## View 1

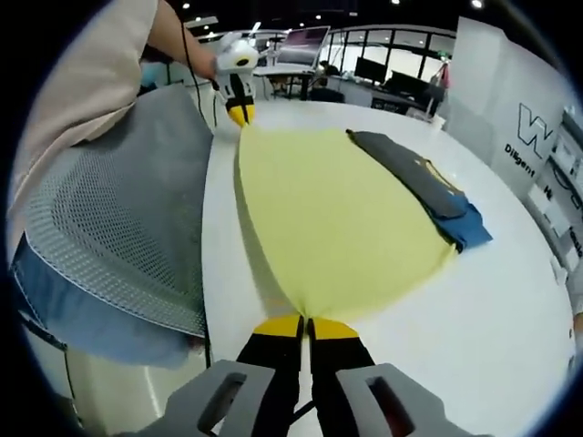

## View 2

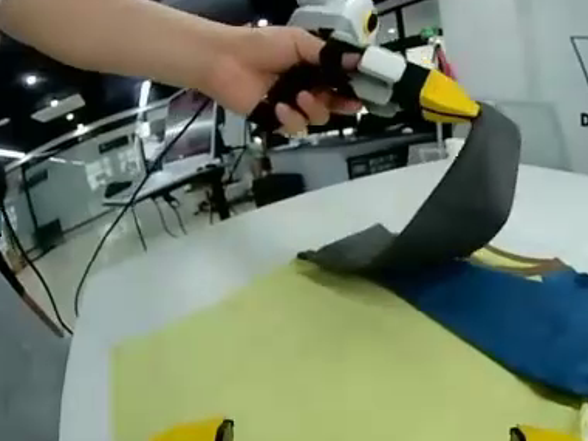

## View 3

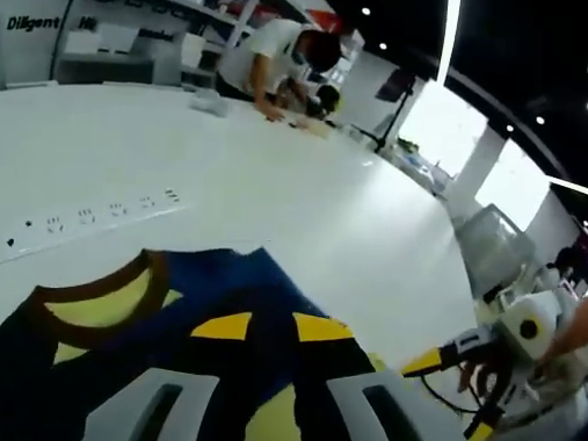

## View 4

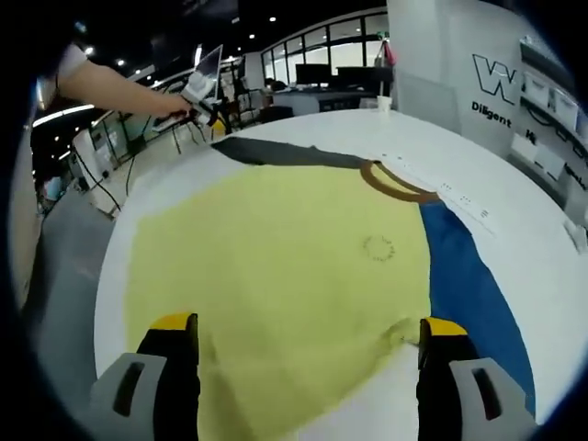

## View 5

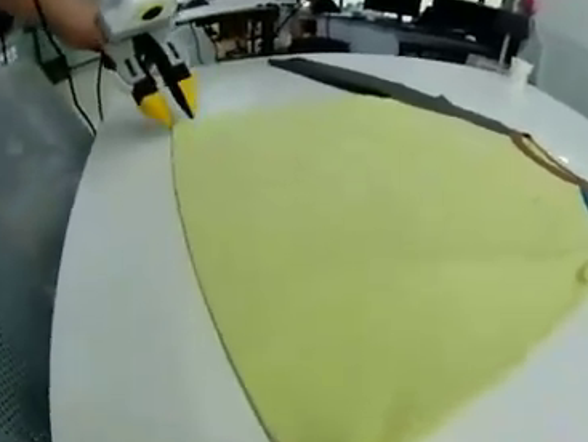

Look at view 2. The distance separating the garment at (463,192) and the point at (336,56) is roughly 0.147 m.
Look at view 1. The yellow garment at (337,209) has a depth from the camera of 0.240 m.
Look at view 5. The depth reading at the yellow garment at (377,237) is 0.205 m.
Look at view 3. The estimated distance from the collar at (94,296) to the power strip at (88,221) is 0.097 m.
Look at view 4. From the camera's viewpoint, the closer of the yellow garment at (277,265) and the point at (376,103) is the yellow garment at (277,265).
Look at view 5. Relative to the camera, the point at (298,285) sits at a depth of 0.174 m.
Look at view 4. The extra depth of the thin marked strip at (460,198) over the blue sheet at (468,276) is 0.098 m.
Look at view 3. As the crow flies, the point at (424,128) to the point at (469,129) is 1.119 m.
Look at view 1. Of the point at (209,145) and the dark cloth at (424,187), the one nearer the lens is the dark cloth at (424,187).
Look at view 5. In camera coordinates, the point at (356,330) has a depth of 0.151 m.
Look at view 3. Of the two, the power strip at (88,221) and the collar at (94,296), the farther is the power strip.
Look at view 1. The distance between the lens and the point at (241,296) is 0.160 m.
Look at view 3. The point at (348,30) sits 3.616 m from the camera.
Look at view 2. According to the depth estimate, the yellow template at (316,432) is 0.168 m from the camera.
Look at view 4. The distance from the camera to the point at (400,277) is 0.161 m.
